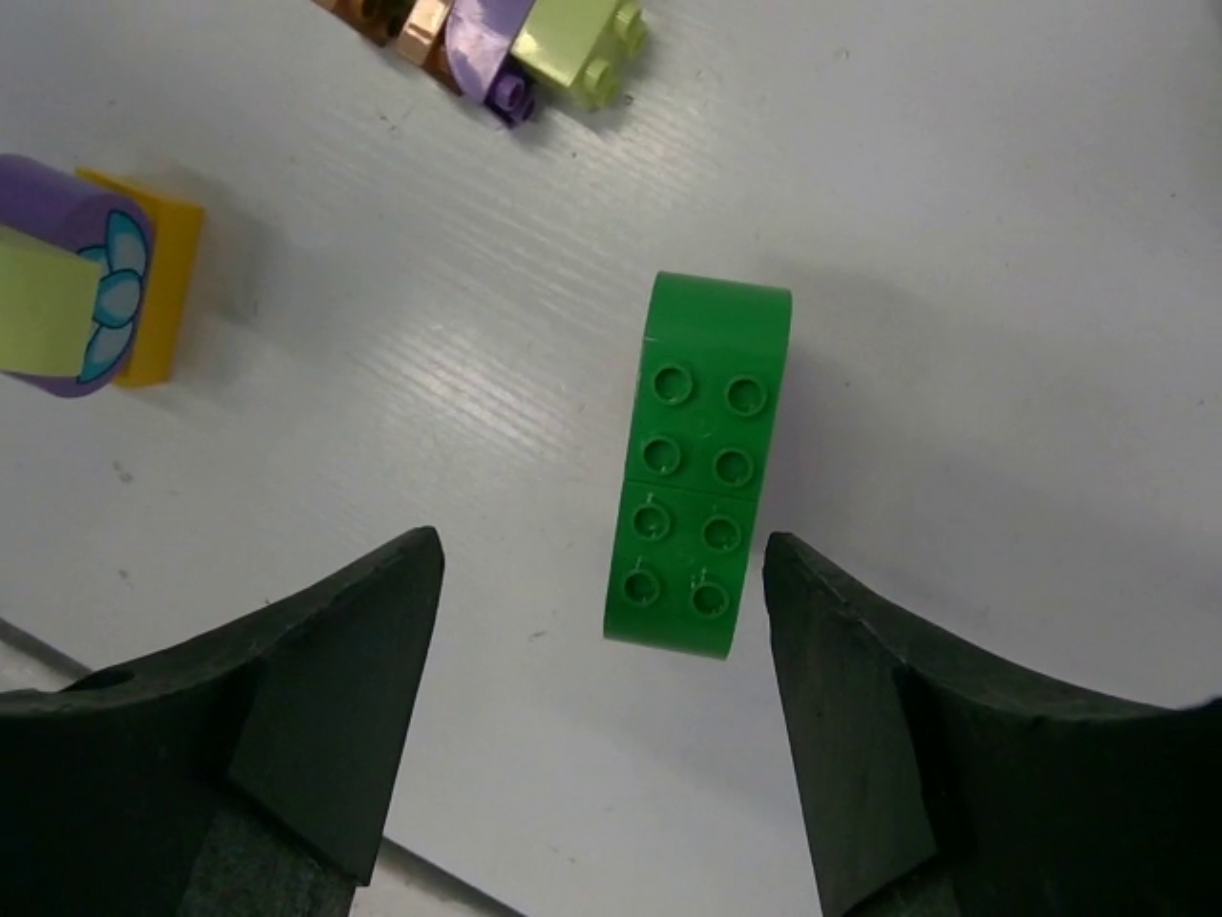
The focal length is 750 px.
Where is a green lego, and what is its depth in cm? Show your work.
Position in the image: (715, 348)
Opposite edges: (662, 647), (726, 284)
Span in pixels = sqrt((726 - 662)^2 + (647 - 284)^2) = 369 px
Physical span: about 8.6 cm
Depth = focal length * physical span / span in pixels = 750 * 8.6 / 369 = 17.5 cm
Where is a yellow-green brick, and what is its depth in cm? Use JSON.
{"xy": [575, 42], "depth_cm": 19.1}
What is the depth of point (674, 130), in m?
0.22
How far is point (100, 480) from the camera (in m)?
0.28
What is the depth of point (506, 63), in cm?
19.9
